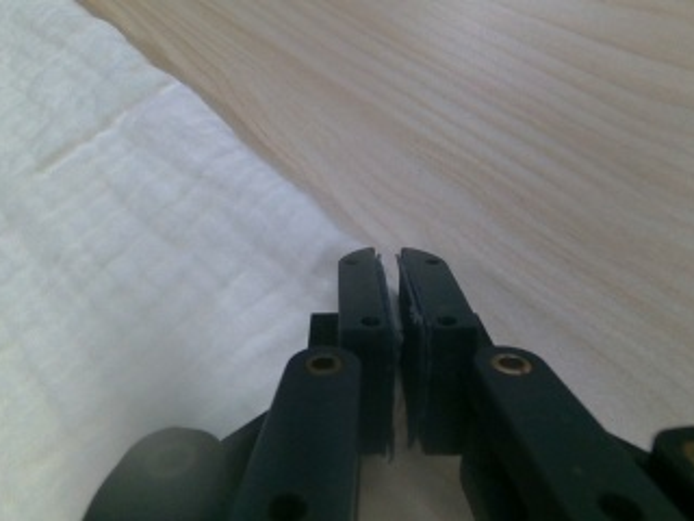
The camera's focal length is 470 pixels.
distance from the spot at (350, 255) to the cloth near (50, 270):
98 mm
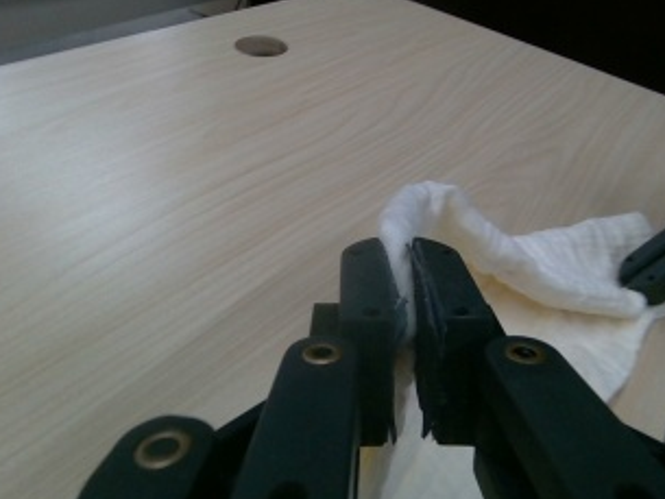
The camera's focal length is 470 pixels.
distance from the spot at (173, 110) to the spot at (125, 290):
174 mm
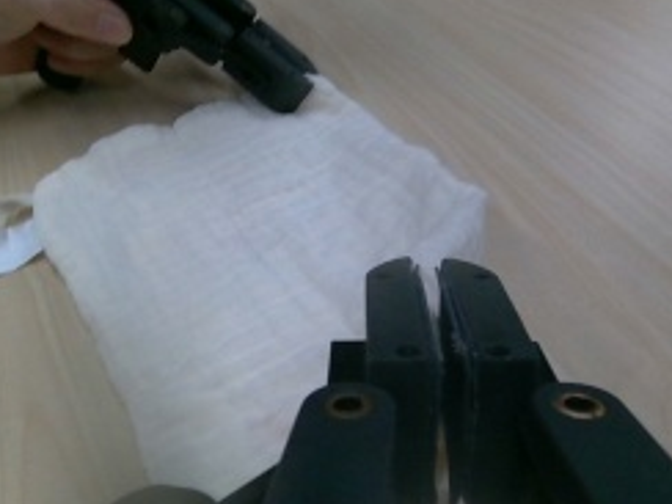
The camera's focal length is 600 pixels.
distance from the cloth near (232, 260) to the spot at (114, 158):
100 mm
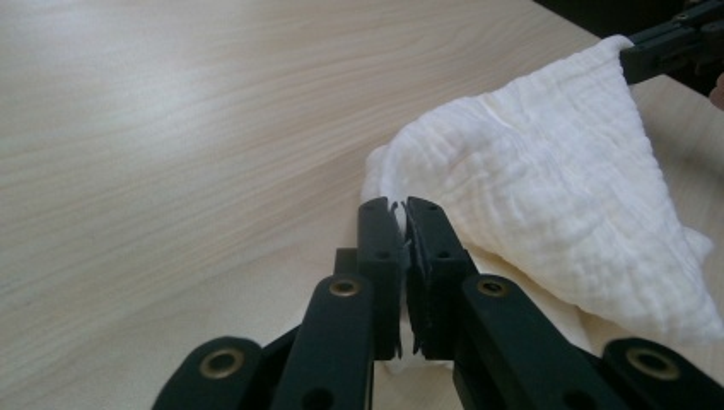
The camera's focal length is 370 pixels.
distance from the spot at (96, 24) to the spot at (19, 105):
88 mm
